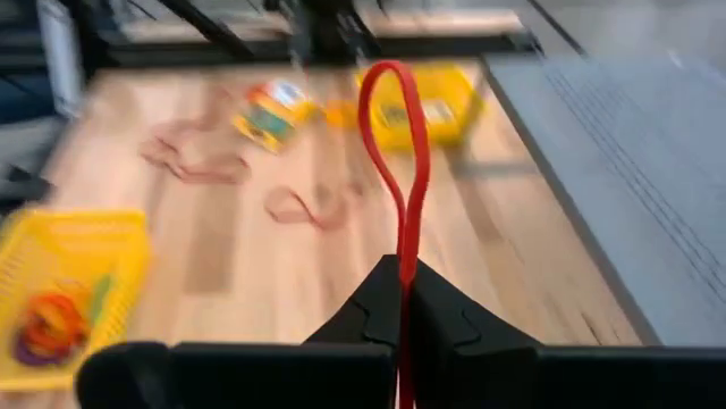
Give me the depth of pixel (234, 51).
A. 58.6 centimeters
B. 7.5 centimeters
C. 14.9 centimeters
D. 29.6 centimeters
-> A. 58.6 centimeters
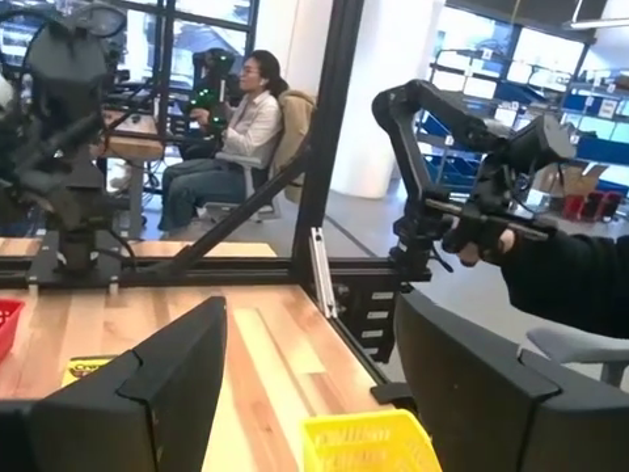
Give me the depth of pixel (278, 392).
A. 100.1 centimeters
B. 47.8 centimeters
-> B. 47.8 centimeters
